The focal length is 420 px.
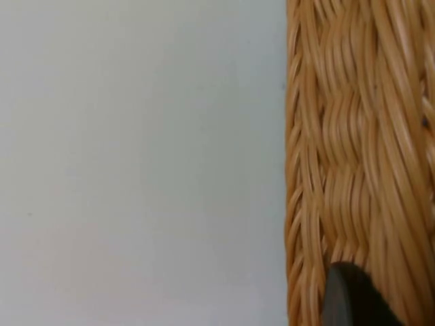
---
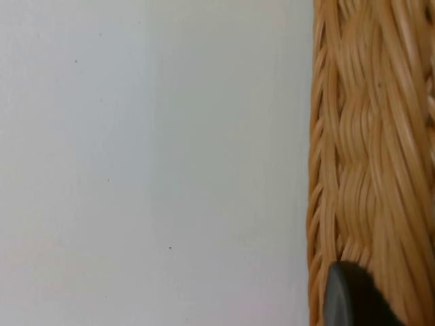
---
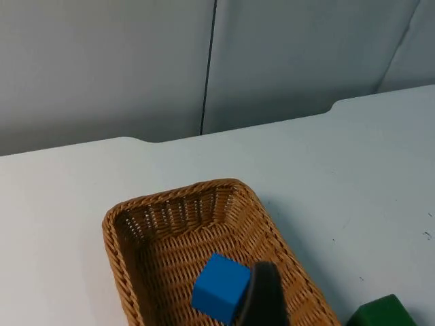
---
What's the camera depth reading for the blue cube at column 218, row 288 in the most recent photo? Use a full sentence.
The depth at the blue cube at column 218, row 288 in the most recent photo is 17.9 inches.
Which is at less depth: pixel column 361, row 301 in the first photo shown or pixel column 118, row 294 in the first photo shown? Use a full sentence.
Between pixel column 118, row 294 in the first photo shown and pixel column 361, row 301 in the first photo shown, the nearer to the camera turns out to be pixel column 361, row 301 in the first photo shown.
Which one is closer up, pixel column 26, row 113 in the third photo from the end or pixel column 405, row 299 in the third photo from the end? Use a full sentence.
Of the two, pixel column 26, row 113 in the third photo from the end and pixel column 405, row 299 in the third photo from the end, the one nearest the camera is pixel column 405, row 299 in the third photo from the end.
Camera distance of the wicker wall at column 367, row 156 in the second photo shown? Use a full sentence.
From the lens, the wicker wall at column 367, row 156 in the second photo shown is about 4.3 inches away.
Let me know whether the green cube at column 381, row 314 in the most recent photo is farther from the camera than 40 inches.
nope
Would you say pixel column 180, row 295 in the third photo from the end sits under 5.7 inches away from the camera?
nope
